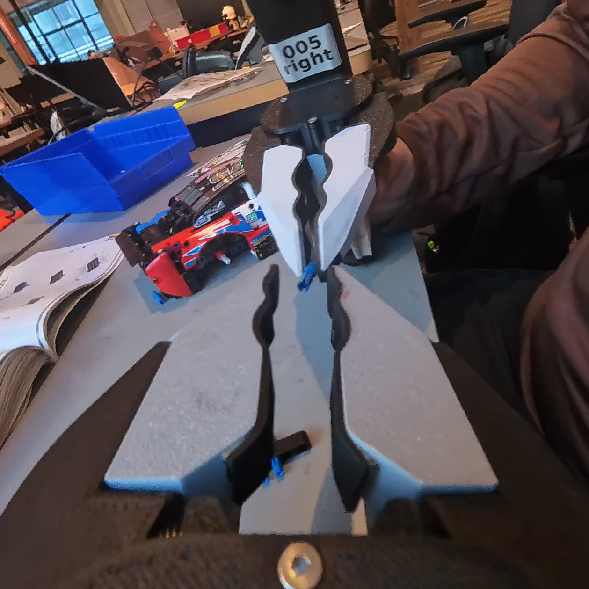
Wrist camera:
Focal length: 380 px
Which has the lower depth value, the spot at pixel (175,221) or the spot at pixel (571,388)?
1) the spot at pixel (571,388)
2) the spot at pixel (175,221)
1)
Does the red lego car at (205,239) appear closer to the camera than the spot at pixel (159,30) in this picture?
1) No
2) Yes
2)
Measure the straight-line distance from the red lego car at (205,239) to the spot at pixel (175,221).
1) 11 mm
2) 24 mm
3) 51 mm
3)
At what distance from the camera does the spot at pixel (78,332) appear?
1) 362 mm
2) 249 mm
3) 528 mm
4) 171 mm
1)
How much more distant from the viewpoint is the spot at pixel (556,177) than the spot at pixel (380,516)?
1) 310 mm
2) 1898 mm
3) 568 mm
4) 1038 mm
1)
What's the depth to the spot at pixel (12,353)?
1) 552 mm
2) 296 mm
2)
